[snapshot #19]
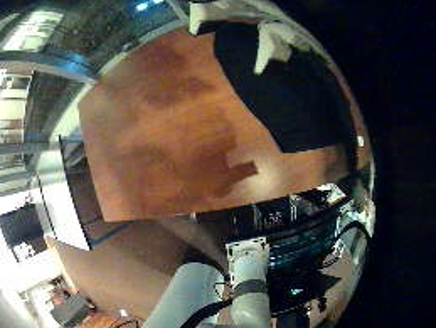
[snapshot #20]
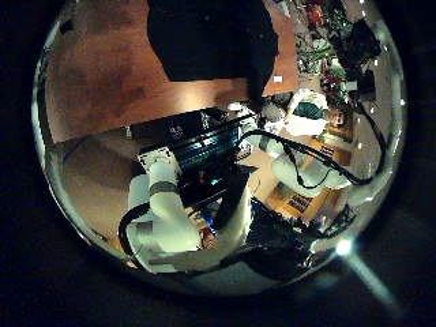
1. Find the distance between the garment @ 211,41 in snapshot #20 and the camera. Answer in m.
0.302 metres
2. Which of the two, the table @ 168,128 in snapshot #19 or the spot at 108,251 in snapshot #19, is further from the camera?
the spot at 108,251 in snapshot #19
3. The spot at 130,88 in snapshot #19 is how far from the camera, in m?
0.329 metres
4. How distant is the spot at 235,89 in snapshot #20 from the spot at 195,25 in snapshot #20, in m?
0.267 metres
